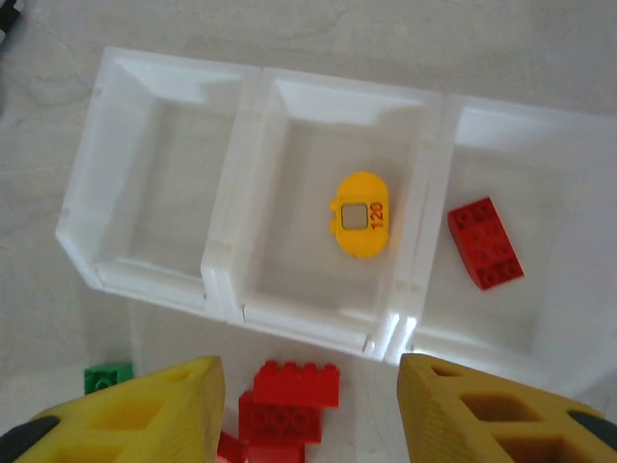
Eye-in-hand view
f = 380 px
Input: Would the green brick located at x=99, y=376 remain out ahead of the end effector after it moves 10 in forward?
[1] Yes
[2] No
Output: 2
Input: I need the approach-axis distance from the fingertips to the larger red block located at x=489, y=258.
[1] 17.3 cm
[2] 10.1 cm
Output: 1
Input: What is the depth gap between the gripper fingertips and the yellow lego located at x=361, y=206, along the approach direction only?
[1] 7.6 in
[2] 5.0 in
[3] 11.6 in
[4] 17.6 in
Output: 1
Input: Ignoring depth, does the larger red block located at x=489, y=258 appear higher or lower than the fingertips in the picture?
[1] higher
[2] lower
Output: 1
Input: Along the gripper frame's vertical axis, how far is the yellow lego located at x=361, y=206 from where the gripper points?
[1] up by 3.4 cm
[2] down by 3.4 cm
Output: 2
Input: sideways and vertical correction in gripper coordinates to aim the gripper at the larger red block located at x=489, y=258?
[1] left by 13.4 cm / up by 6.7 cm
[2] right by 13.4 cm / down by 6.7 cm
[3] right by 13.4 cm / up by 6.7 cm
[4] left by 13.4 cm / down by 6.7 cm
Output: 2
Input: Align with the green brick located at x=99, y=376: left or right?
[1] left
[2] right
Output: 1
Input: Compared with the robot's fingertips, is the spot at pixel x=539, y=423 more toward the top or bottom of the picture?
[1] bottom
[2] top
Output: 1
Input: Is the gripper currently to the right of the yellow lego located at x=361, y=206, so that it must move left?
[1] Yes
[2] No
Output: 2
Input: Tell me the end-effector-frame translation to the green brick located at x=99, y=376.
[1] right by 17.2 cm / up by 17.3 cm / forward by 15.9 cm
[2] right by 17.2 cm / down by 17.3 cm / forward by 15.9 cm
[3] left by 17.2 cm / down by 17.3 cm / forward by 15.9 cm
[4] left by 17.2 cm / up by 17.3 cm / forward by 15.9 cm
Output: 3
